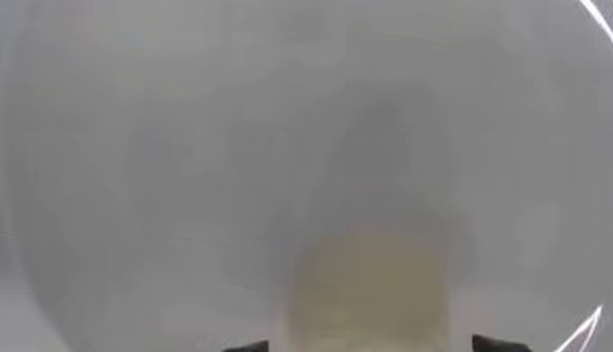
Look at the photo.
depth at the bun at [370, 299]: 262 mm
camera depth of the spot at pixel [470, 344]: 270 mm
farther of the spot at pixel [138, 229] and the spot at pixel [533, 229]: the spot at pixel [533, 229]
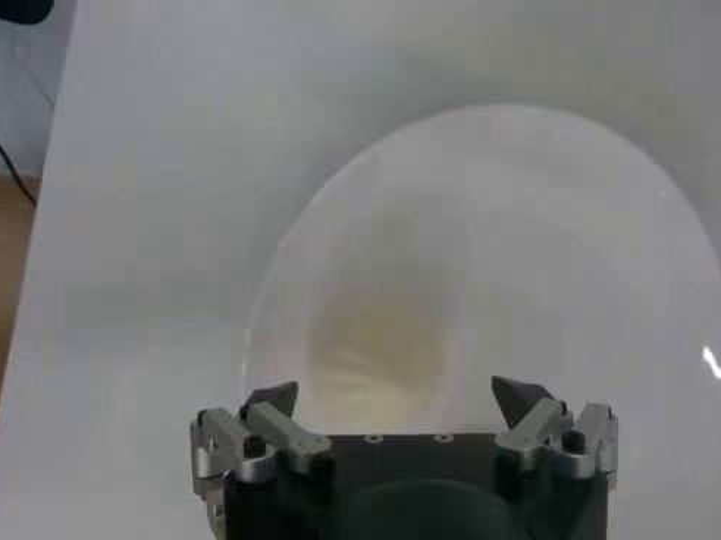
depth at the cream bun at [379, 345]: 288 mm
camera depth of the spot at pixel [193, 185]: 269 mm
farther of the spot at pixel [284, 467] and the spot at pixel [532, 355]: the spot at pixel [532, 355]
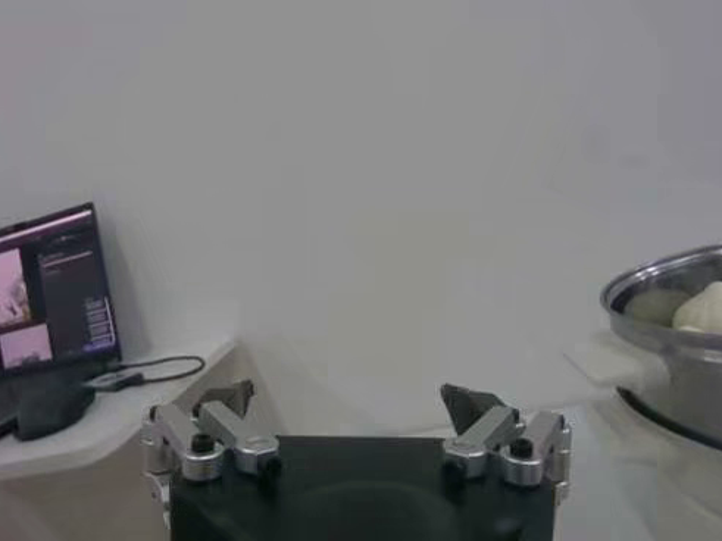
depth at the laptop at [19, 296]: 779 mm
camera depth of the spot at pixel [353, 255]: 720 mm
